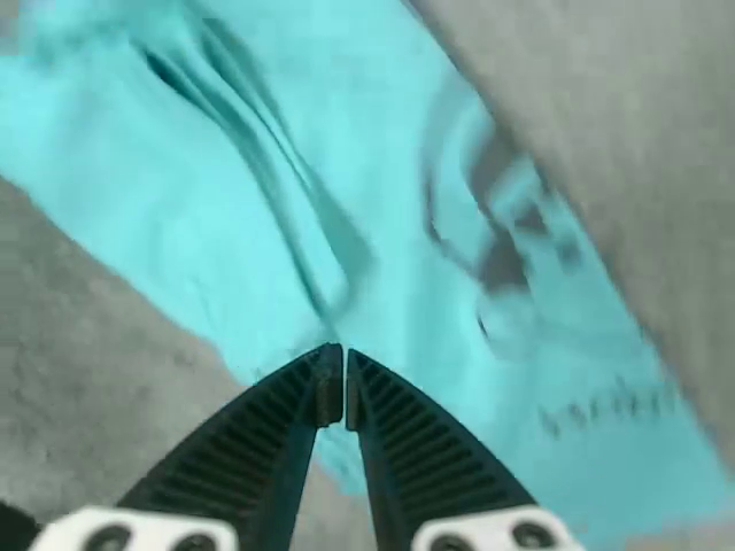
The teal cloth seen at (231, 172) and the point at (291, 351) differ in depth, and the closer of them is the teal cloth seen at (231, 172).
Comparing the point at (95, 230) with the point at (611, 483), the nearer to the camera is the point at (95, 230).
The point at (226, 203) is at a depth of 20 cm.
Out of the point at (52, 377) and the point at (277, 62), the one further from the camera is the point at (52, 377).
